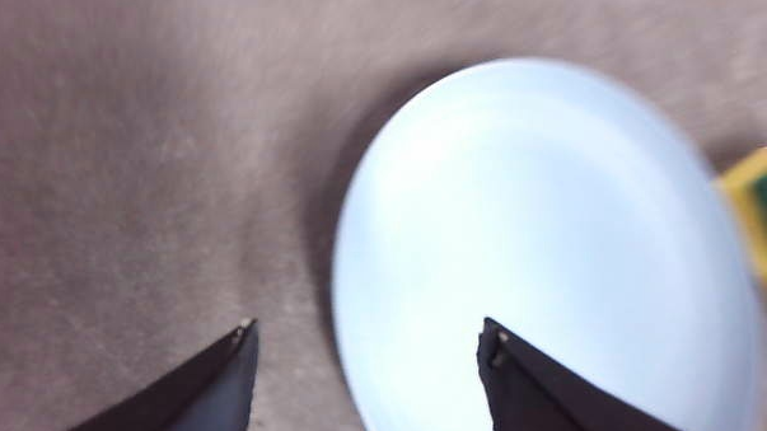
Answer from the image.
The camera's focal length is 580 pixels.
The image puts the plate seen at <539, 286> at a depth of 25.3 cm.
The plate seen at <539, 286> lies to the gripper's right.
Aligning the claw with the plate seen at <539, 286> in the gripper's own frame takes 7.5 cm right and 4.3 cm down.
